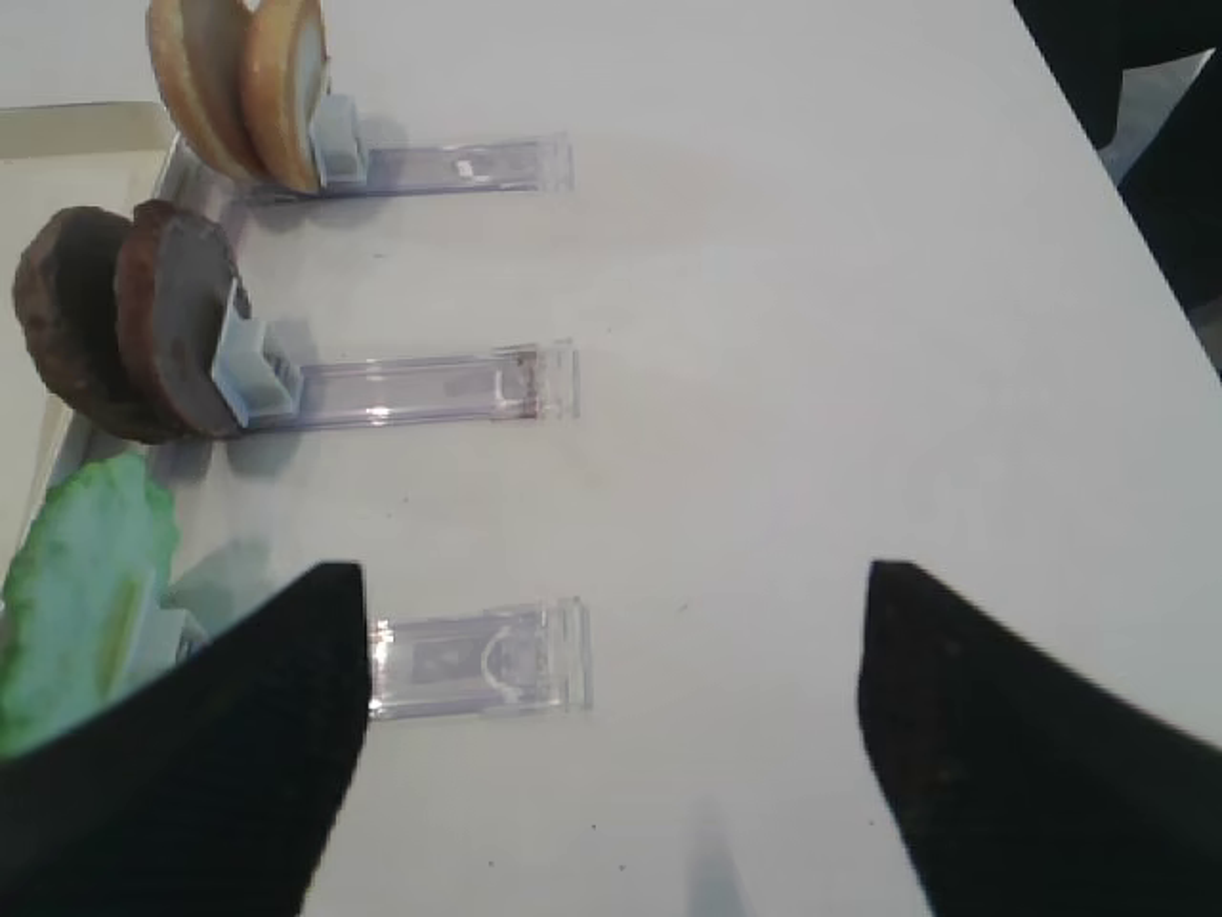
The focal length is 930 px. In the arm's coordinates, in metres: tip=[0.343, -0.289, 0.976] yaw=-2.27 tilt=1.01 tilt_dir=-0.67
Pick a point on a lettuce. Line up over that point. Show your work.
Lettuce: pixel (88, 593)
Going straight down, the gripper lands at: (643, 897)
Error right in the image ≈ -0.146 m
Error up in the image ≈ 0.063 m
Image right, in the arm's axes = (cos(yaw), sin(yaw)) = (cos(-2.27), sin(-2.27)) = (-0.644, -0.765)
Image up, in the arm's axes = (-sin(yaw), cos(yaw)) = (0.765, -0.644)
Move = error right × image right + error up × image up = -0.146 × (-0.644, -0.765) + 0.063 × (0.765, -0.644) = (0.142, 0.071) m
New position = tip + move = (0.343, -0.289) + (0.142, 0.071) = (0.485, -0.218) m
Length of the move = √(0.142² + 0.071²) = 0.159 m
Lined up to begin with (within 0.02 m)? 0.159 ≥ 0.02, so no
